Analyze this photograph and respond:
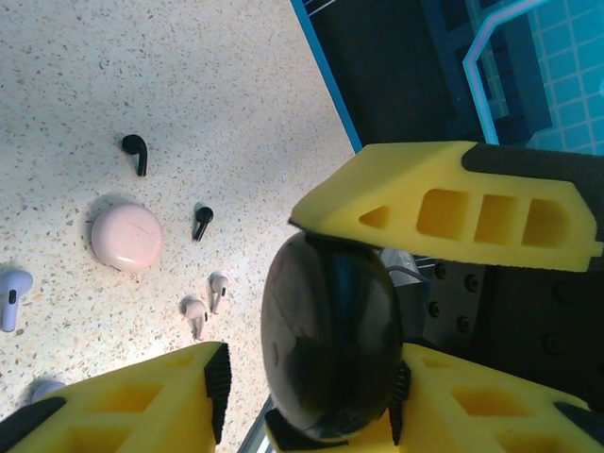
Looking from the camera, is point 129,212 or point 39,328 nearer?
point 39,328

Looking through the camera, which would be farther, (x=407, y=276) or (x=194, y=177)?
(x=407, y=276)

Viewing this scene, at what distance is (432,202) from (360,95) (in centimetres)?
63.0

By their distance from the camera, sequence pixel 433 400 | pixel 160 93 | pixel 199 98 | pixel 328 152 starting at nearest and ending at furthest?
pixel 433 400 < pixel 160 93 < pixel 199 98 < pixel 328 152

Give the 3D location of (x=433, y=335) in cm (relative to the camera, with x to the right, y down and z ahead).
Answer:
(5.3, 4.4, 14.7)

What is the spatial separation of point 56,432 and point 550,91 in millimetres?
684

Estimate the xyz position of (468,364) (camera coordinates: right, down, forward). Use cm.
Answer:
(3.4, 2.8, 7.3)

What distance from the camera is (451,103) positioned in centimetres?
60.9

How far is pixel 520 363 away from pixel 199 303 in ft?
0.79

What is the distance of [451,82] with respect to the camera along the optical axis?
59.5cm

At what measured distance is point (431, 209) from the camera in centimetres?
8.4

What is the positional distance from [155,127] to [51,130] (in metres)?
0.08

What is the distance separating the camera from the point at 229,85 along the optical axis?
15.97 inches

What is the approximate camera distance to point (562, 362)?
0.338ft

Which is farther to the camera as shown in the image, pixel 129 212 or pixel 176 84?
pixel 176 84

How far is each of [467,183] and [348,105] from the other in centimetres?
64.5

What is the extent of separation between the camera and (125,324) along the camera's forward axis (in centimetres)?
25.5

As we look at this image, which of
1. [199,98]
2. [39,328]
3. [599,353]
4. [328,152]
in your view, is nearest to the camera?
[599,353]

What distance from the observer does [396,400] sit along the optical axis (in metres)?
0.08

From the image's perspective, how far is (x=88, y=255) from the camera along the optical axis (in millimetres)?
245

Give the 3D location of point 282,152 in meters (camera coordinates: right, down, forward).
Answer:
(-0.024, -0.093, 0.464)

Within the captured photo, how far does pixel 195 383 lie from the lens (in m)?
0.07

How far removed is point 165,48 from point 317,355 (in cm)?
35.4
